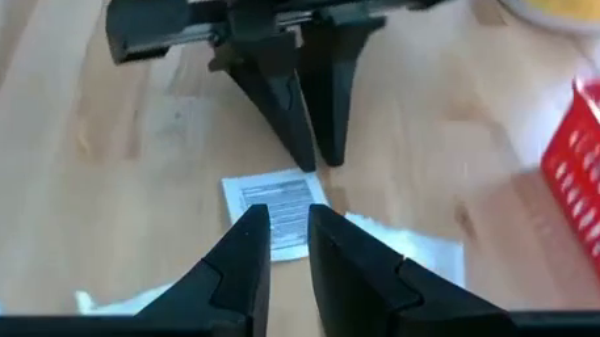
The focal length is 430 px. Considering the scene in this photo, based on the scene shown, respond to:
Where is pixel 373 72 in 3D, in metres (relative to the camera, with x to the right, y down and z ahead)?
(0.048, -0.063, 0.288)

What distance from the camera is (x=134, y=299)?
181mm

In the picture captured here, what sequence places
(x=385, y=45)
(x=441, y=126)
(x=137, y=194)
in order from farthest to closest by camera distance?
(x=385, y=45) > (x=441, y=126) > (x=137, y=194)

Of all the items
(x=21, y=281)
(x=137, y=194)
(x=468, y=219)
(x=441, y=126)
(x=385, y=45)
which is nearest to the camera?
(x=21, y=281)

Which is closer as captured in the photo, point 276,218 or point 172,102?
point 276,218

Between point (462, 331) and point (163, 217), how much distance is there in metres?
0.18

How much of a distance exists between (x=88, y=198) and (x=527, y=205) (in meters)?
0.23

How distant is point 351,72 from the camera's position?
0.23m

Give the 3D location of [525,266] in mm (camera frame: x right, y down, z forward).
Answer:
(110, 48, 223)

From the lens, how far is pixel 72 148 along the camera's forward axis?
21.9 centimetres

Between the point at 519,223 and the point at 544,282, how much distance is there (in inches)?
1.24

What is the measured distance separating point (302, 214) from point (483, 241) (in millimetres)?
93

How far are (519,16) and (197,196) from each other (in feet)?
0.96

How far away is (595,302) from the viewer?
0.718 ft

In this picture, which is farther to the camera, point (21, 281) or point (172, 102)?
point (172, 102)

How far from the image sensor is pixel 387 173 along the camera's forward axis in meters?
0.24

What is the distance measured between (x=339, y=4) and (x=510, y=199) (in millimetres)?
140

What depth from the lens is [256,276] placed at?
0.07m

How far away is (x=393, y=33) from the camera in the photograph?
0.32 m

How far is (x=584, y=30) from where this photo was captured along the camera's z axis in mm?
335

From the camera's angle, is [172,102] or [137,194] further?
[172,102]

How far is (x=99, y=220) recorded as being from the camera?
0.20 m

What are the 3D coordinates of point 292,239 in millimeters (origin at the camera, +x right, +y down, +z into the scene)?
(-4, 34, 210)
